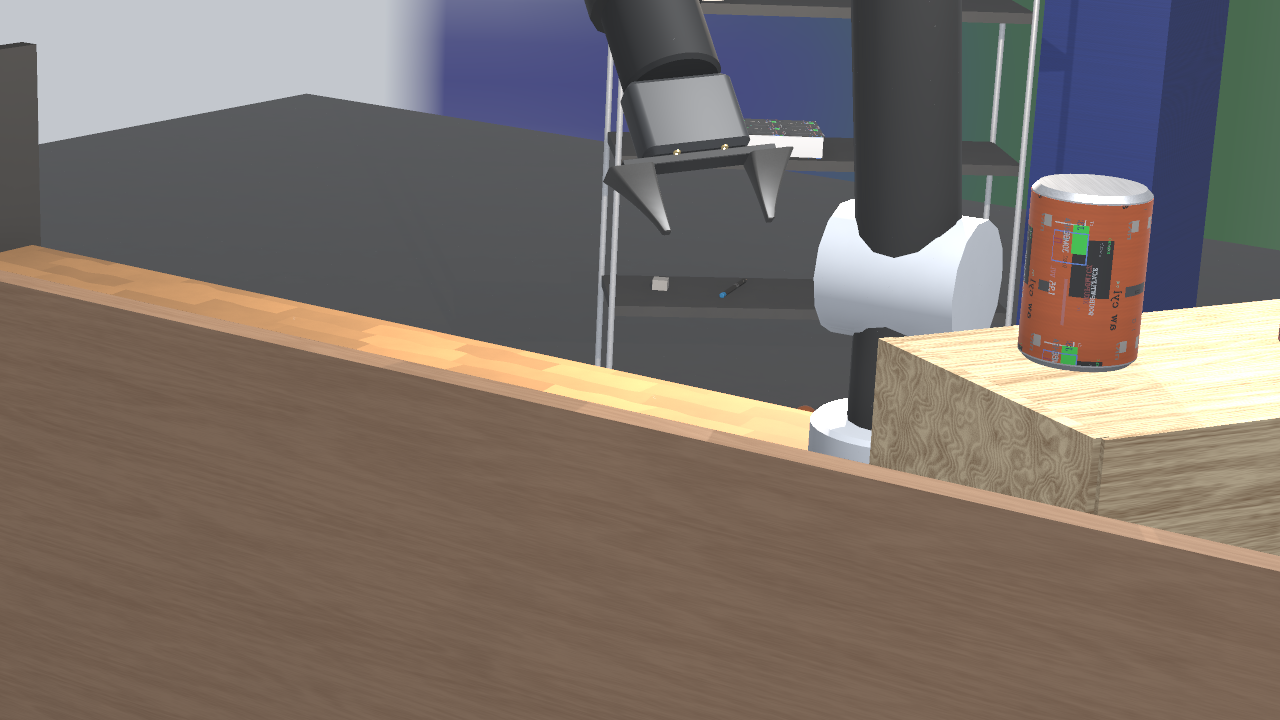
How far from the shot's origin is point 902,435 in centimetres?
154.8

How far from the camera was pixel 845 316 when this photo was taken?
1.923 meters

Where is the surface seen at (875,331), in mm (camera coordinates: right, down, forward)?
(183, -22, 1919)

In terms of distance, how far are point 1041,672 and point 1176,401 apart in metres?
0.332

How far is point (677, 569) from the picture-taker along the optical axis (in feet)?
4.178

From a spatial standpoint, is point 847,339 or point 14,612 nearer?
point 14,612

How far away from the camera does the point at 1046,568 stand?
1162mm

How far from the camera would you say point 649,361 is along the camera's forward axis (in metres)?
4.995

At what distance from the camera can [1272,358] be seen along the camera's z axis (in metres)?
1.560

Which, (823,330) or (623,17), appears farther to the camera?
(823,330)

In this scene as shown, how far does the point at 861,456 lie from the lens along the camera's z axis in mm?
1914

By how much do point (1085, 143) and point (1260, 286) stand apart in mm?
1867

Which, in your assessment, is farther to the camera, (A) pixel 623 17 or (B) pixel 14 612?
(A) pixel 623 17

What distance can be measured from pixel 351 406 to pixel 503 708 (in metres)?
0.186

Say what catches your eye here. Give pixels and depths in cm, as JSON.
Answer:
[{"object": "can", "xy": [1085, 272], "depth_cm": 148.9}]

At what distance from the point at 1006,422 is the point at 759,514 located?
0.263 meters

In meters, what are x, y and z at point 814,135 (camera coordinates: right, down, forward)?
(0.252, -0.325, 3.571)

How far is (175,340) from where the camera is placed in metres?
1.425
